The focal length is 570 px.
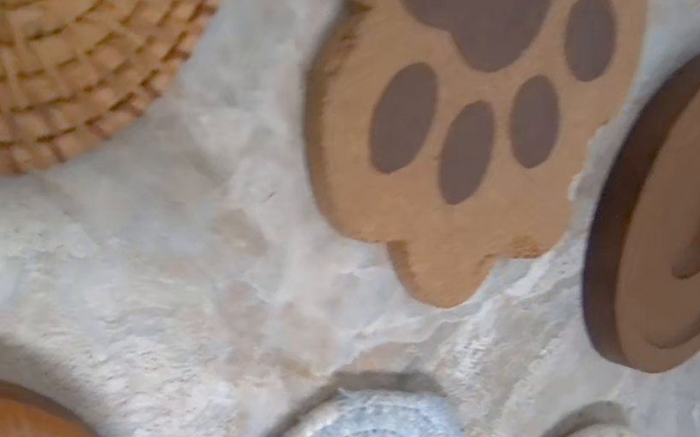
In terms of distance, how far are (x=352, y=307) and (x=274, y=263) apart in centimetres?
3.2

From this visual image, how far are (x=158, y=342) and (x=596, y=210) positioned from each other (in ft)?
0.551

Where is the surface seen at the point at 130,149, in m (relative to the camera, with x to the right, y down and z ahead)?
(-0.046, -0.014, 0.120)

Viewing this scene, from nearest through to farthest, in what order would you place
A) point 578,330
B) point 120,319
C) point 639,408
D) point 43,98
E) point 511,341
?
point 43,98
point 120,319
point 511,341
point 578,330
point 639,408

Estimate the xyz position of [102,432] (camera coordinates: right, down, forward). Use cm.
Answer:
(-5.7, 4.6, 12.2)

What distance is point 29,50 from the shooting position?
0.324 feet

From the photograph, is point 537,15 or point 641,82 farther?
point 641,82

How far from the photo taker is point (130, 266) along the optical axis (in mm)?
122

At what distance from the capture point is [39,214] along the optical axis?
10.7cm

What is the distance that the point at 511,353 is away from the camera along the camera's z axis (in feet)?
0.747

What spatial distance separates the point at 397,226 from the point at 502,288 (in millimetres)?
64

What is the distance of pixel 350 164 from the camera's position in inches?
6.02

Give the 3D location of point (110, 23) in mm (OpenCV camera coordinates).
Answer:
(-44, -34, 108)

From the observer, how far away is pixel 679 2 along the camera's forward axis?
245 millimetres

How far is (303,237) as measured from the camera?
15.5cm

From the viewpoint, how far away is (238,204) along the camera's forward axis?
140mm

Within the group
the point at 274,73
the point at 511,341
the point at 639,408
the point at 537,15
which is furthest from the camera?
the point at 639,408

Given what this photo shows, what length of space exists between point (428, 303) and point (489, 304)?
0.116 feet

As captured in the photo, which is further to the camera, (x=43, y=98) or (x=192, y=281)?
(x=192, y=281)

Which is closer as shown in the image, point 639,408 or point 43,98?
point 43,98

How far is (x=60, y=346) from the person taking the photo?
0.113m

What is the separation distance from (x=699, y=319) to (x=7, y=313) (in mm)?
277

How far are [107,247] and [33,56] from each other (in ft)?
0.125
